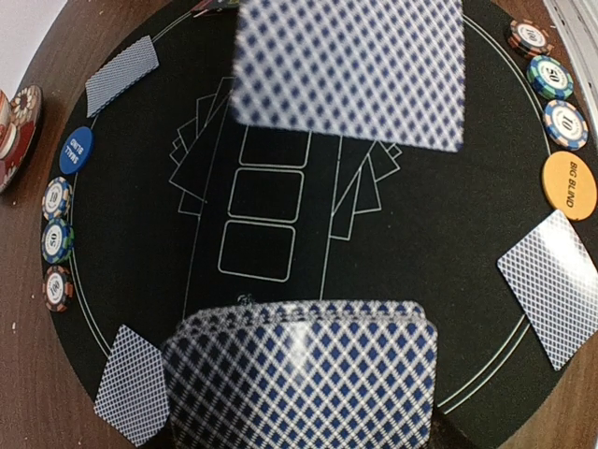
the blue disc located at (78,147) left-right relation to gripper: left
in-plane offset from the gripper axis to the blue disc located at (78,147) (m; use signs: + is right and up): (-0.218, 0.064)
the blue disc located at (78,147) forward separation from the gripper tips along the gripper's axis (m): 0.181
